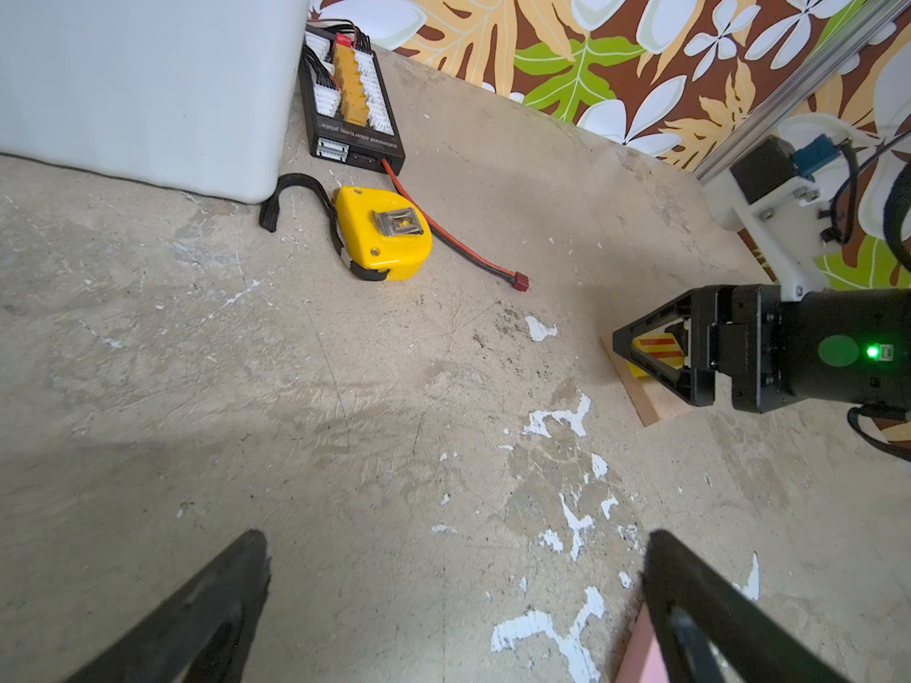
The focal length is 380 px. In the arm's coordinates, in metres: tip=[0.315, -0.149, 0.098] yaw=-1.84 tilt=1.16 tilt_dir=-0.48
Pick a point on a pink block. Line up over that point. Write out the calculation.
Pink block: at (643, 650)
Going straight down, the gripper lands at: (358, 595)
Gap right in the image ~ 0.142 m
Gap up in the image ~ -0.018 m
Image right, in the arm's axes = (cos(yaw), sin(yaw)) = (cos(-1.84), sin(-1.84)) = (-0.266, -0.964)
Image up, in the arm's axes = (-sin(yaw), cos(yaw)) = (0.964, -0.266)
Move = gap right * image right + gap up * image up = 0.142 * (-0.266, -0.964) + (-0.018) * (0.964, -0.266) = (-0.055, -0.132) m
New position = tip + move = (0.315, -0.149) + (-0.055, -0.132) = (0.260, -0.281) m
Distance to move = sqrt((-0.055)**2 + (-0.132)**2) = 0.143 m
Lined up already (within 0.02 m)? 0.143 >= 0.02, so no
